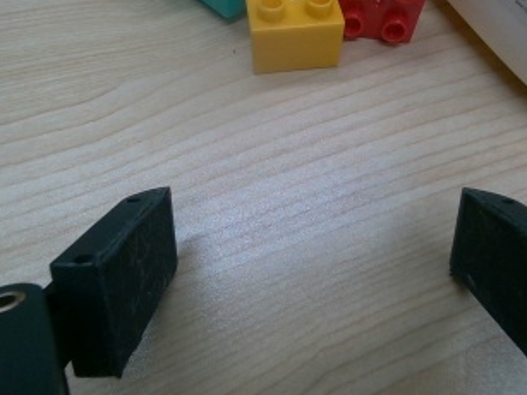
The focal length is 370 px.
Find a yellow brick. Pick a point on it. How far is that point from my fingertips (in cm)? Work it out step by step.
Where the fingertips would meet: at (310, 214), depth ≈ 11.4 cm
Yellow brick: at (294, 11), depth ≈ 12.5 cm
Ahead = object depth - fingertip depth = 12.5 - 11.4 = 1.1 cm
Right of the fingertips ≈ -0.4 cm
Down from the fingertips ≈ -6.7 cm
Distance = sqrt(ahead^2 + right^2 + down^2) = sqrt(1.1^2 + (-0.4)^2 + (-6.7)^2) = 6.8 cm
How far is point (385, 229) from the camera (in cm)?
10.8
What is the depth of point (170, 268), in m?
0.094
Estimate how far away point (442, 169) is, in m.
0.118
